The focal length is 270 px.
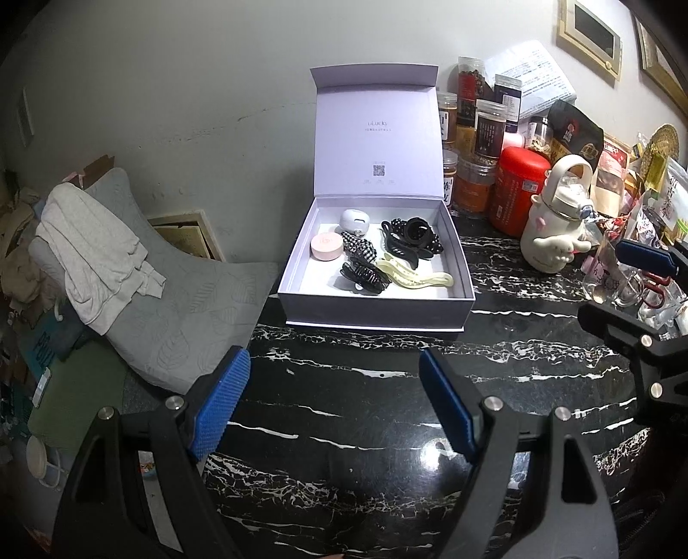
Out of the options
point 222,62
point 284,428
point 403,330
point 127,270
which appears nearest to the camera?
point 284,428

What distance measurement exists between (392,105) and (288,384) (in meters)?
0.466

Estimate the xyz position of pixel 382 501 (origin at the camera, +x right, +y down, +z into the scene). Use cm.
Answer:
(4.3, 20.6, 17.3)

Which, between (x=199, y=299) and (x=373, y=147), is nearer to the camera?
(x=373, y=147)

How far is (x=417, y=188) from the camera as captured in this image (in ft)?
1.350

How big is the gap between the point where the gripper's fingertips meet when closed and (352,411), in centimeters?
15.5

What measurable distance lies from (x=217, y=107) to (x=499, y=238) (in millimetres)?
737

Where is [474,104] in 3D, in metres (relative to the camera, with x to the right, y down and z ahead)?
(0.285, -0.354, 0.405)

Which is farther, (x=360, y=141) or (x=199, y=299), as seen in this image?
(x=199, y=299)

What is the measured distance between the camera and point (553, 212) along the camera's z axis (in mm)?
273

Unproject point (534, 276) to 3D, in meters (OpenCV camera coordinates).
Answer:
(0.322, 0.001, 0.341)

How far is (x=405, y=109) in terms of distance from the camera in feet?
1.277

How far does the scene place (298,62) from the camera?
453mm

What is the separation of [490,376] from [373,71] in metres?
0.496

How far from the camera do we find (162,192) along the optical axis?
2.522ft

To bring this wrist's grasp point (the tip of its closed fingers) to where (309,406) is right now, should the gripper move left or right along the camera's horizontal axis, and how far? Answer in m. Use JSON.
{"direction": "left", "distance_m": 0.027}

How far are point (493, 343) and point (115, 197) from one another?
1022mm

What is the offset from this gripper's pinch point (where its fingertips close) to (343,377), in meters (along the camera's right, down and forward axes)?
(0.009, 0.076, 0.143)

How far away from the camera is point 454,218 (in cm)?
46.9

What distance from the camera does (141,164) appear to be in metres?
0.690

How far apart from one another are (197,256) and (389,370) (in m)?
0.847

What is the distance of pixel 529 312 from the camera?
29.8 centimetres

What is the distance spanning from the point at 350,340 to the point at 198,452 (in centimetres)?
25.7

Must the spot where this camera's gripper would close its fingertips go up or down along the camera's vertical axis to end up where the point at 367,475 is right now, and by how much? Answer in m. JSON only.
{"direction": "down", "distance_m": 0.152}

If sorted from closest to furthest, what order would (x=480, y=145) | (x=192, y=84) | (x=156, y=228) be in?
(x=480, y=145), (x=192, y=84), (x=156, y=228)

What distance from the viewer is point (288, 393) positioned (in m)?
0.265

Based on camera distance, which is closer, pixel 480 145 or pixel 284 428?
pixel 284 428
